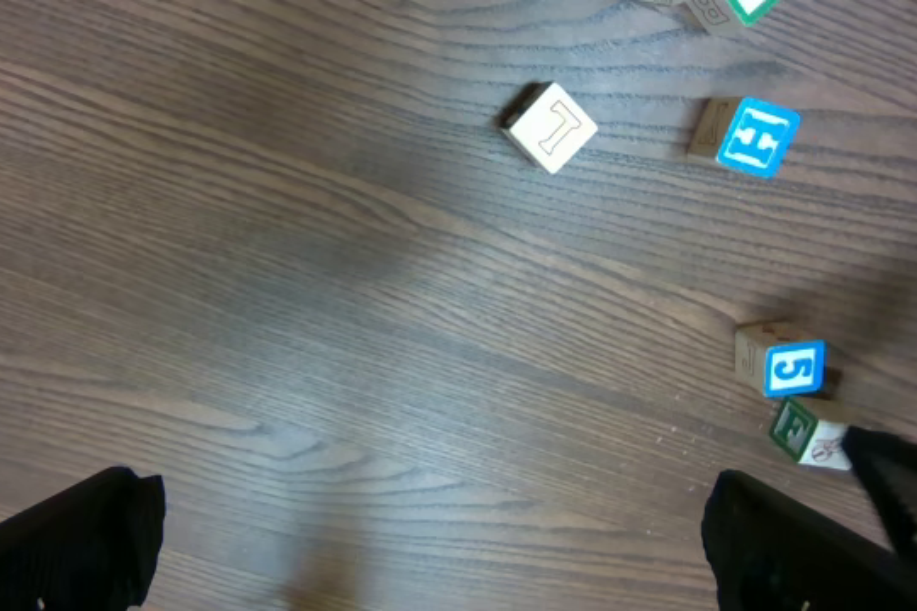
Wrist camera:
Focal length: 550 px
In image terms, which way, left or right, should the gripper shift to go from the bright blue printed cube seen at (746, 128) over to the white cube seen at (551, 128)?
left
In a horizontally flipped copy of this photo, which side would the bright blue printed cube seen at (746, 128) be on compared with the white cube seen at (551, 128), right or left?
left
